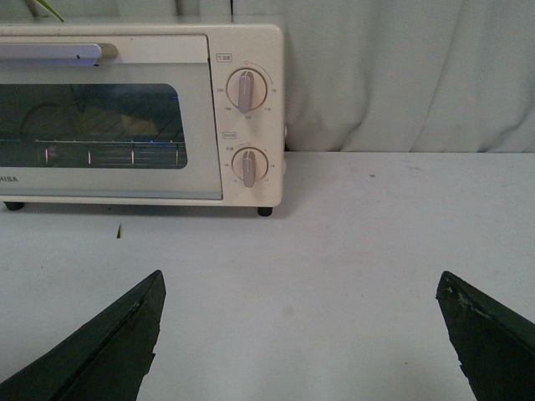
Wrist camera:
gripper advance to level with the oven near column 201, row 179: 237 mm
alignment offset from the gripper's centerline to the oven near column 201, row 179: left 78 mm and down 81 mm
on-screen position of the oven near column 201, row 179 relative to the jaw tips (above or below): above
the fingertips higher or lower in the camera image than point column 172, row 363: higher
